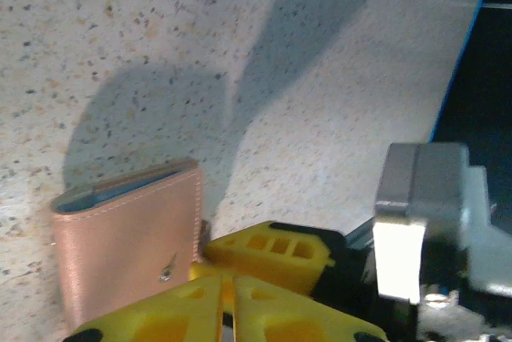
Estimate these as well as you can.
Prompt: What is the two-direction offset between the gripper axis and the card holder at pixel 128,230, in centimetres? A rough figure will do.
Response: 4cm to the left, 2cm down

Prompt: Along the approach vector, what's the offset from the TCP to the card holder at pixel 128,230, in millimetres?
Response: about 53mm

